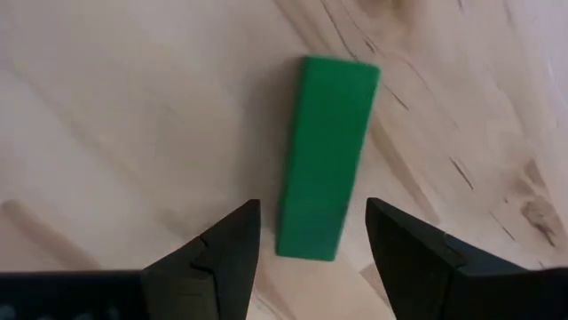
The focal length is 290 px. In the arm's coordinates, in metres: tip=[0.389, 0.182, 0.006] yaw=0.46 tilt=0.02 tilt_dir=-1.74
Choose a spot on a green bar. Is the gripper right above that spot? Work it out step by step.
Green bar: pixel (327, 152)
Where the gripper would land: (317, 205)
Offset right in the picture ≈ 0.003 m
Offset up in the picture ≈ 0.021 m
Picture right, in the arm's axes = (cos(yaw), sin(yaw)) = (cos(0.46), sin(0.46)) = (0.896, 0.444)
Picture up, in the arm's axes = (-sin(yaw), cos(yaw)) = (-0.444, 0.896)
Move = offset right · picture right + offset up · picture up = 0.003 · (0.896, 0.444) + 0.021 · (-0.444, 0.896) = (-0.007, 0.020) m
Target = tip + move = (0.389, 0.182) + (-0.007, 0.020) = (0.382, 0.202) m
Distance to move = √((-0.007)² + 0.020²) = 0.021 m
Lined up (within 0.02 m)? 0.021 ≥ 0.02, so no
